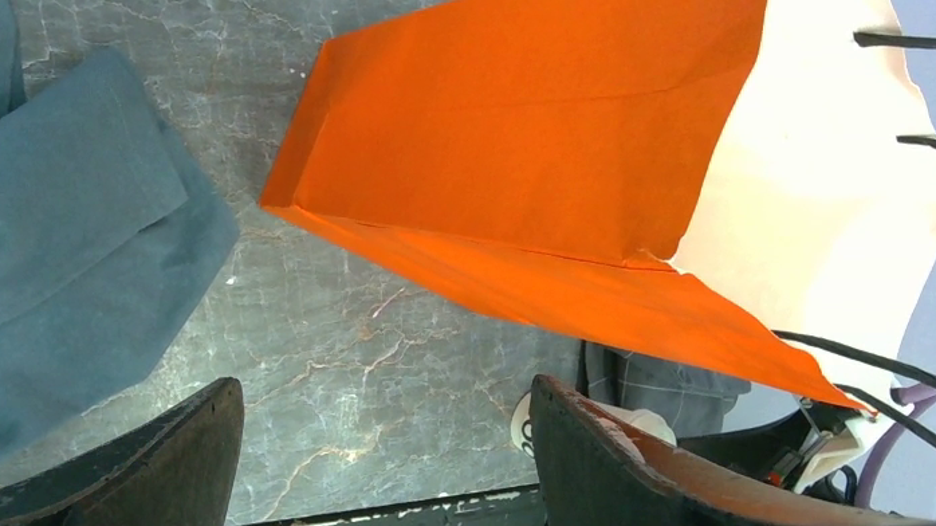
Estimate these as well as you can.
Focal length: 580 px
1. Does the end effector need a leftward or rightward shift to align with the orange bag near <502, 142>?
Right.
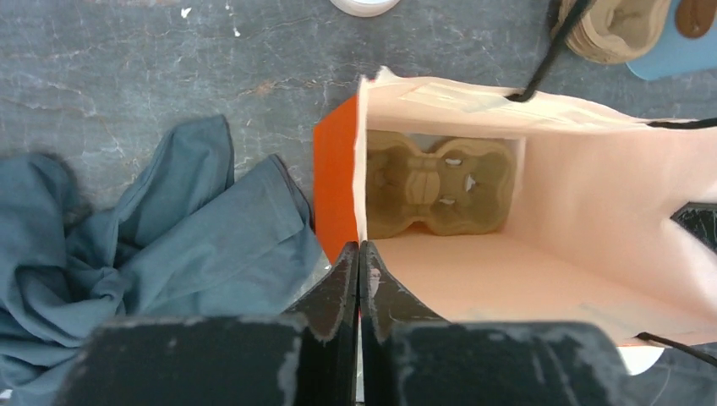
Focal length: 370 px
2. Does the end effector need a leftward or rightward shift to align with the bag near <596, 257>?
Right.
